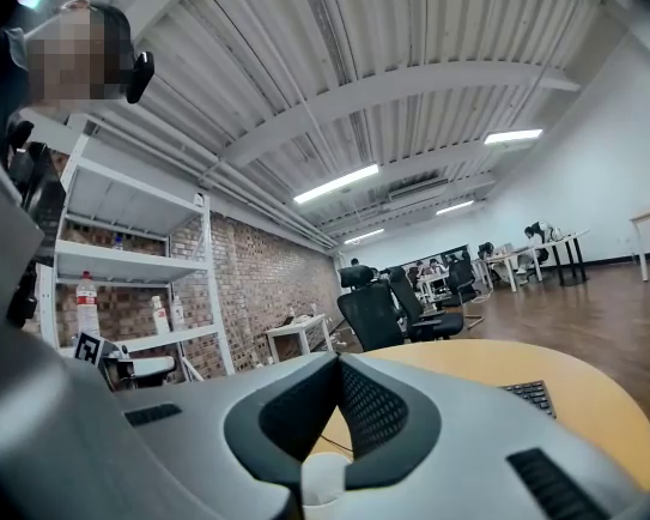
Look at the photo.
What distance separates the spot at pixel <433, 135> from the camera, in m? Approx. 2.17 metres
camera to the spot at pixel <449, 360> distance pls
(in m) Approx. 0.43 metres
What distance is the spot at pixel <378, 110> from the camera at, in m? Approx. 1.77 metres
